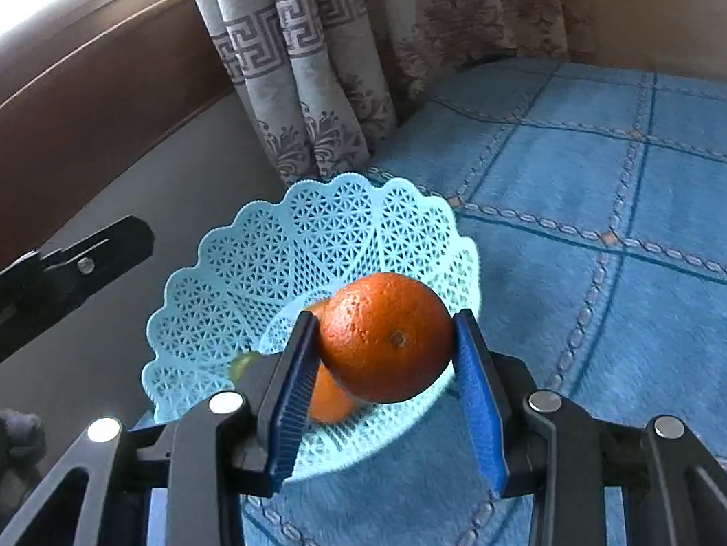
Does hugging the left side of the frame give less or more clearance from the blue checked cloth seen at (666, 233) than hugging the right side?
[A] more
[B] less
[A]

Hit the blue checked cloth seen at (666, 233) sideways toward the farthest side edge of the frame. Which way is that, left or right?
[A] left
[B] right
[A]

